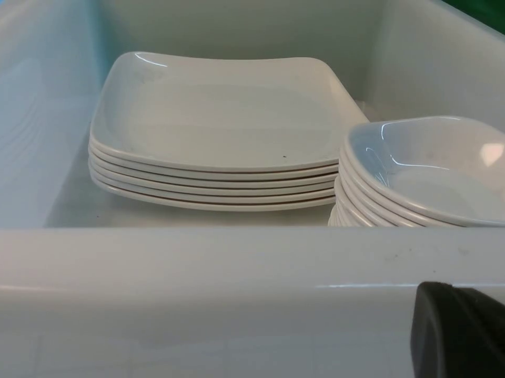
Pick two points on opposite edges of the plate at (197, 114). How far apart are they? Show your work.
True span ≈ 23.5 cm
Opposite edges: (96, 109), (365, 118)
Apparent span = √((365 − 96)² + (118 − 109)²) = 269 px
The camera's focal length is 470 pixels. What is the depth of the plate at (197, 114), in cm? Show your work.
Distance from the camera = focal length × true span ÷ apparent span = 470 × 23.5 ÷ 269 = 41.1 cm
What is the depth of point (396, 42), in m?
0.541
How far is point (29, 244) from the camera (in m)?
0.124
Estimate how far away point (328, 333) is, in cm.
12.7
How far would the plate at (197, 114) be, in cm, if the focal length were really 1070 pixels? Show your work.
Distance from the camera = focal length × true span ÷ apparent span = 1070 × 23.5 ÷ 269 = 93.5 cm
